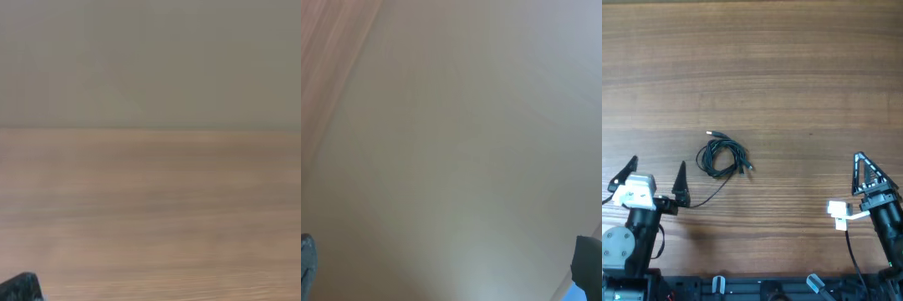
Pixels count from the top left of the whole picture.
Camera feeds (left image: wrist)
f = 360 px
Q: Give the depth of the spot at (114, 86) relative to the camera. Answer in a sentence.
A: Measured from the camera, the spot at (114, 86) is 24.0 in away.
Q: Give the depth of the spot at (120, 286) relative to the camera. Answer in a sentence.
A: Measured from the camera, the spot at (120, 286) is 12.6 in away.
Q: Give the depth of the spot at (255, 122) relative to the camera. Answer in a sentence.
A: Measured from the camera, the spot at (255, 122) is 24.8 in away.
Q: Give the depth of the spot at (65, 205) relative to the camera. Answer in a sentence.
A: Measured from the camera, the spot at (65, 205) is 17.1 in away.
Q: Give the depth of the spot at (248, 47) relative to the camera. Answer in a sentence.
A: Measured from the camera, the spot at (248, 47) is 22.5 in away.
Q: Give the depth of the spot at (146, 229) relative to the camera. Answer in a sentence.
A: Measured from the camera, the spot at (146, 229) is 15.4 in away.
